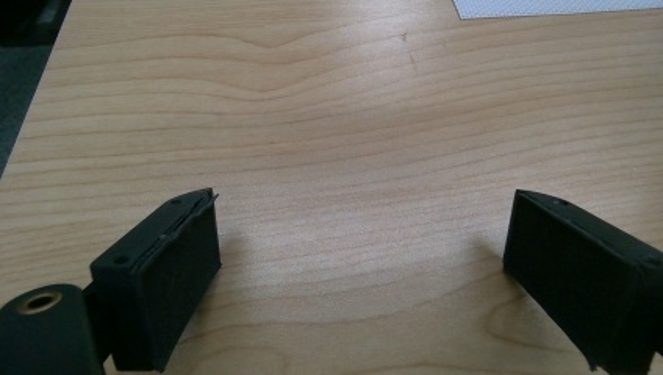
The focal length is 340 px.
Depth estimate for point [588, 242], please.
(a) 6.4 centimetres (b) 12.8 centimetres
(a) 6.4 centimetres
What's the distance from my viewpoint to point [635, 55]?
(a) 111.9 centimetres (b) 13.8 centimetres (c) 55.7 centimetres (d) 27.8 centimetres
(b) 13.8 centimetres
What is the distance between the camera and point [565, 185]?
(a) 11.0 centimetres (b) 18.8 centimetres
(a) 11.0 centimetres
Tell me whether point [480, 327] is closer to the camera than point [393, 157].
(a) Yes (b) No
(a) Yes
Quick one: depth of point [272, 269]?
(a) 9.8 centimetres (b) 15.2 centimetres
(a) 9.8 centimetres
